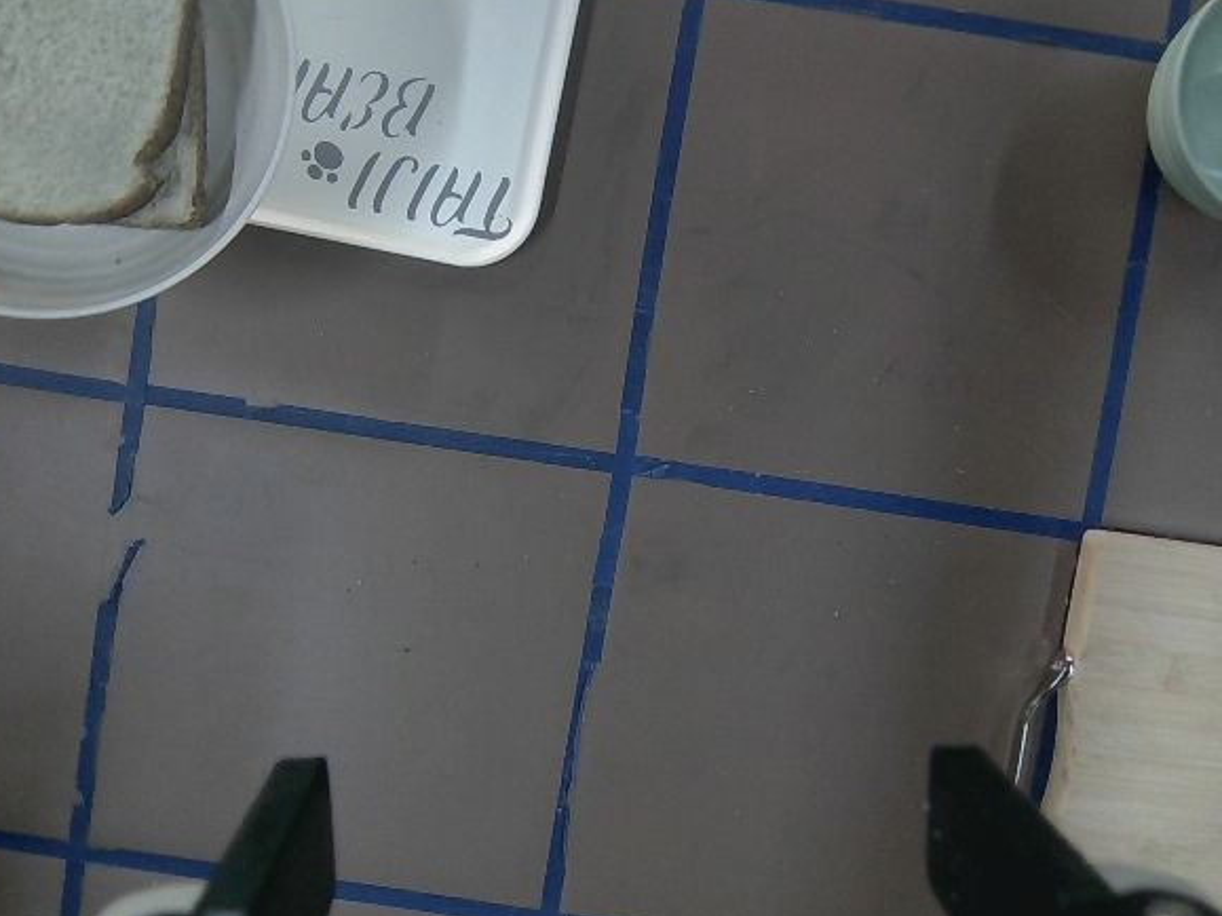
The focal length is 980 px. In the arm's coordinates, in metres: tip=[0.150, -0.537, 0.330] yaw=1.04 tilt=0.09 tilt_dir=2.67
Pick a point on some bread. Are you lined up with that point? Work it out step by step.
Bread: pixel (32, 30)
Where the gripper would land: (581, 534)
Gap right in the image ~ -0.207 m
Gap up in the image ~ 0.209 m
Image right, in the arm's axes = (cos(yaw), sin(yaw)) = (cos(1.04), sin(1.04)) = (0.506, 0.862)
Image up, in the arm's axes = (-sin(yaw), cos(yaw)) = (-0.862, 0.506)
Move = gap right * image right + gap up * image up = -0.207 * (0.506, 0.862) + 0.209 * (-0.862, 0.506) = (-0.285, -0.073) m
Goal = tip + move = (0.150, -0.537) + (-0.285, -0.073) = (-0.135, -0.610) m
Length of the move = sqrt((-0.285)**2 + (-0.073)**2) = 0.294 m
Lined up (within 0.02 m)? 0.294 >= 0.02, so no
